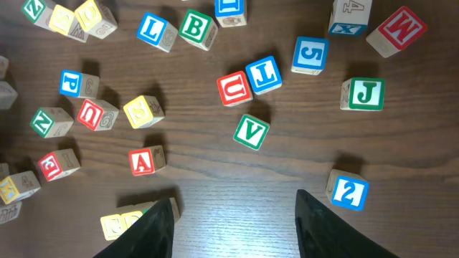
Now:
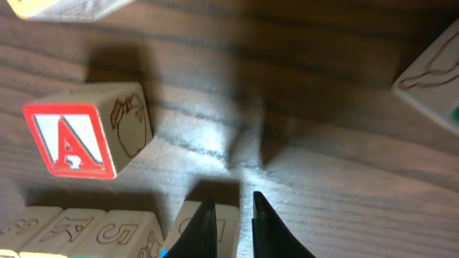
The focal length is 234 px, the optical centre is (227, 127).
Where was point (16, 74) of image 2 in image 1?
[119, 148]
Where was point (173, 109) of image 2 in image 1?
[173, 153]
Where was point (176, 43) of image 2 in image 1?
[173, 131]
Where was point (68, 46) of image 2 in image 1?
[138, 136]
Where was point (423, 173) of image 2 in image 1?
[259, 164]
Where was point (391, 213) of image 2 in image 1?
[256, 183]
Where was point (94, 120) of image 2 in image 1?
[149, 153]
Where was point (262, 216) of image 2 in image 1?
on the gripper
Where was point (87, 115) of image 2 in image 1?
[147, 152]
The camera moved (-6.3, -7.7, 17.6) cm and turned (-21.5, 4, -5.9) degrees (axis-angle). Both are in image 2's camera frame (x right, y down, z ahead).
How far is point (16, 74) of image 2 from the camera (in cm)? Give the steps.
Match in image 1: (119, 148)
Lens distortion: small
Corrected for the turn = (119, 148) rotated by (21.5, -4, 5.9) degrees = (96, 44)
Shift in x = 96 - 16 = 80 px
Pixels from centre = 96 - 227 = -131 px
Depth = (focal length · move right - pixels from centre · move ahead) / shift = (234 · (-6.3) - (-131) · 17.6) / 80 = (-1474.2 - (-2305.6)) / 80 = 831.4 / 80 = 10.4 cm
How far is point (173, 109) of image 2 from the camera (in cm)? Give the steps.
Match in image 1: (173, 153)
Lens distortion: small
Corrected for the turn = (173, 153) rotated by (21.5, -4, 5.9) degrees = (155, 56)
Shift in y = 56 - 109 = -53 px
Pixels from centre = 56 - 127 = -71 px
Depth = (focal length · move down - pixels from centre · move ahead) / shift = (234 · (-7.7) - (-71) · 17.6) / (-53) = (-1801.8 - (-1249.6)) / (-53) = -552.2 / (-53) = 10.4 cm
